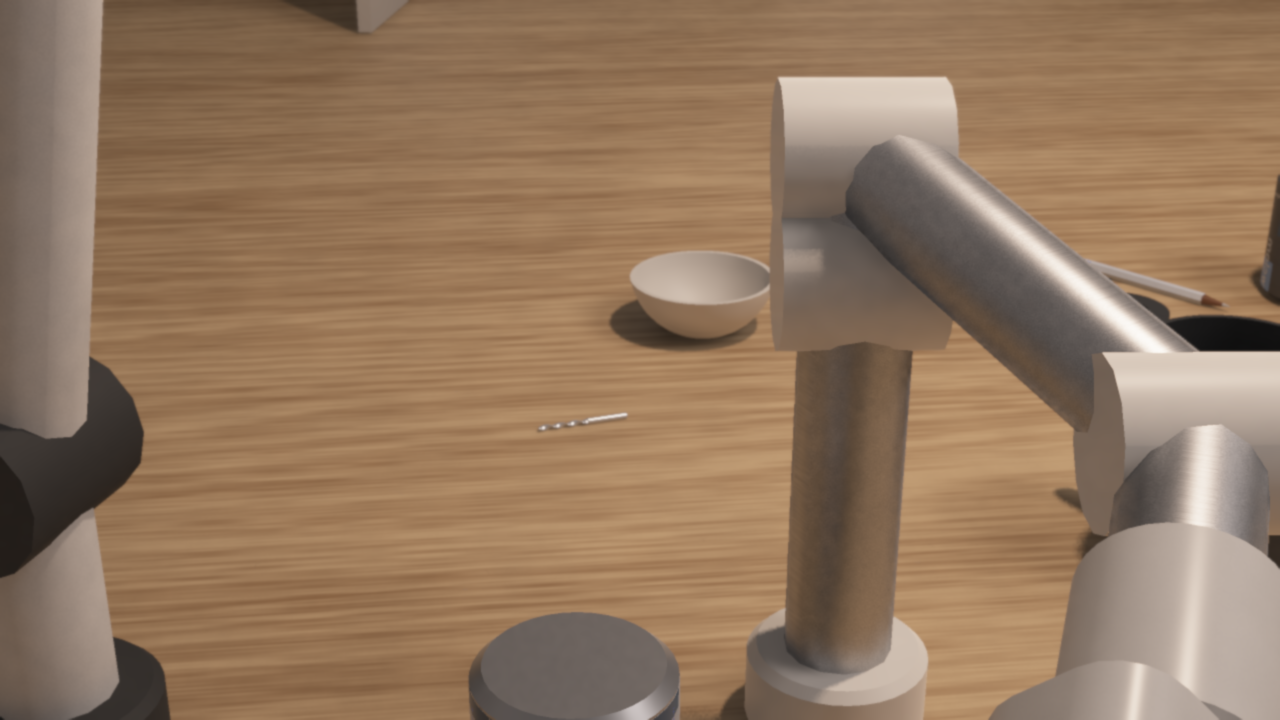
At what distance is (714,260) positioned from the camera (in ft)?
3.647

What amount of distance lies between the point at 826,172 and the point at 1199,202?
31.05 inches

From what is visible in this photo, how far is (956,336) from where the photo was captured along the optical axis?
3.519 ft

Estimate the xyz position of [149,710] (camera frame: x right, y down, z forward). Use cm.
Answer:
(-18.9, 13.5, 66.5)

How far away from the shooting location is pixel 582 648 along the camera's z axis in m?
0.544

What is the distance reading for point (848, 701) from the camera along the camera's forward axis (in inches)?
26.38

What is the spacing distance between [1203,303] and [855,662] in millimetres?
541

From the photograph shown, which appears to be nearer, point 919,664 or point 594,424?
point 919,664

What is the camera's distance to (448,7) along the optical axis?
6.192ft

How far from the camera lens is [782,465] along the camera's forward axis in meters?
0.917

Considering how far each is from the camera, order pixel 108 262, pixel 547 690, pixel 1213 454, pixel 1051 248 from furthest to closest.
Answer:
pixel 108 262 → pixel 1051 248 → pixel 547 690 → pixel 1213 454

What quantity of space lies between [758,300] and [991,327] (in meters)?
0.491

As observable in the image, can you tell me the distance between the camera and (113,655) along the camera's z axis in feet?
2.196

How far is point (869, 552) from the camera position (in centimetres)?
66.1

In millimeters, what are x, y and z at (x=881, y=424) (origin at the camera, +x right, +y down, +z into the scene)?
(89, 24, 638)

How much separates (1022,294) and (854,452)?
115 millimetres

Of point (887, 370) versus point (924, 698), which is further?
point (924, 698)

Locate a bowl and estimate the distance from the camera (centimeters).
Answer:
[701,286], 111.2 centimeters
